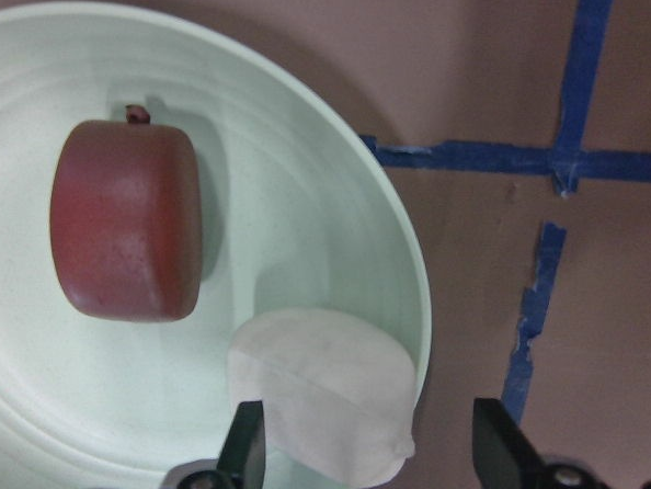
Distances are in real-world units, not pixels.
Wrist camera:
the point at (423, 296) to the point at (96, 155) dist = 101 millimeters
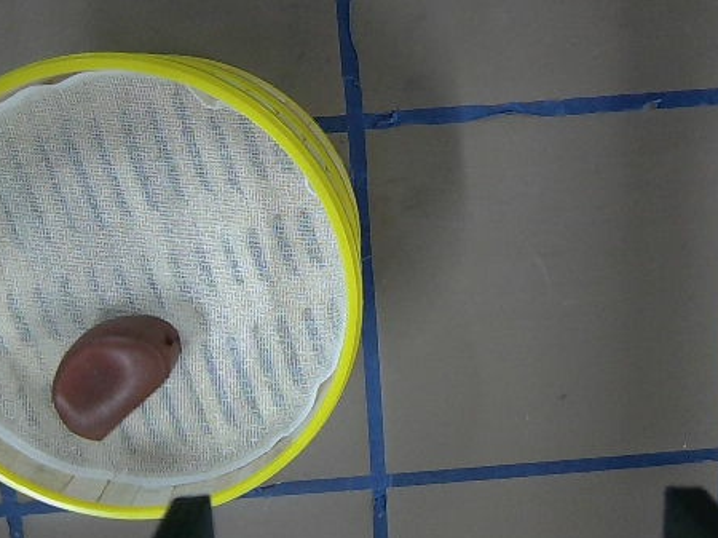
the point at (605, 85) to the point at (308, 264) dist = 207 millimeters
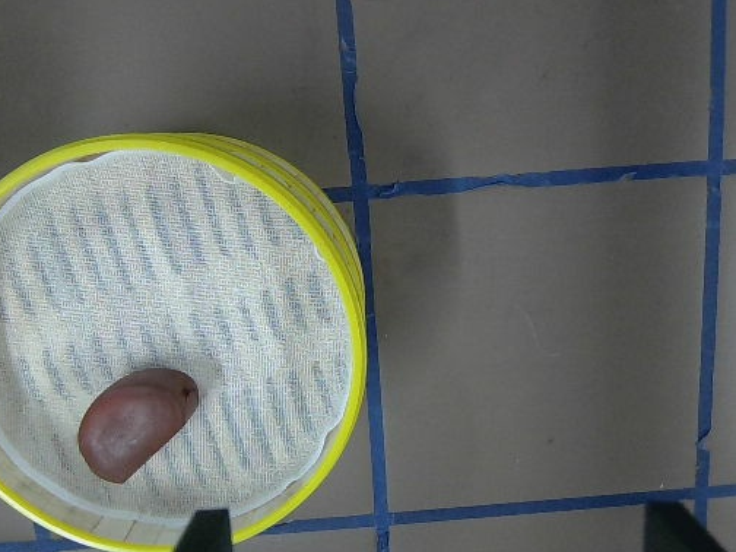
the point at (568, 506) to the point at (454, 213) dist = 230 millimeters
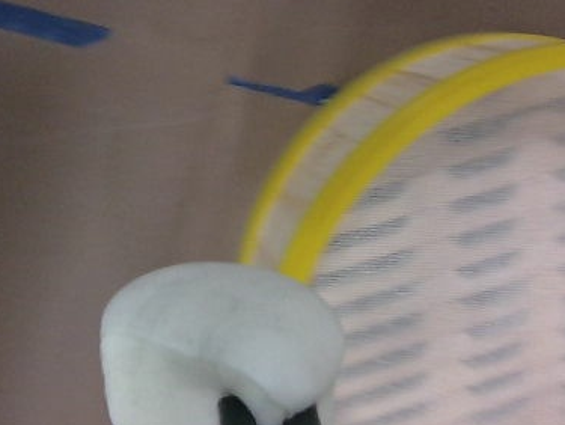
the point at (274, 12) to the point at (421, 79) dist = 64 millimeters
